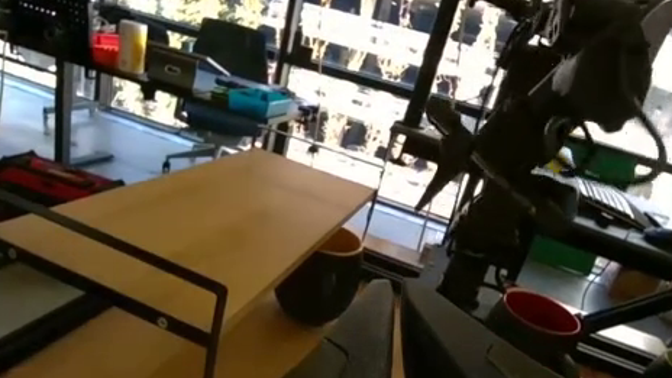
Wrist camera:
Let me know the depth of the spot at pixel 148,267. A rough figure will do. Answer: 1 ft
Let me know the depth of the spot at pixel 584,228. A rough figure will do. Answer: 3 ft
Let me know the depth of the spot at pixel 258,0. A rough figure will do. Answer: 11 ft
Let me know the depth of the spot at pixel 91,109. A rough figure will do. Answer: 13 ft
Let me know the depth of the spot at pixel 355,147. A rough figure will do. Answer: 11 ft
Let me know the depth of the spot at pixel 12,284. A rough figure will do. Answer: 6 ft
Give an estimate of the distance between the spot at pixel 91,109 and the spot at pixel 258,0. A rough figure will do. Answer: 6 ft
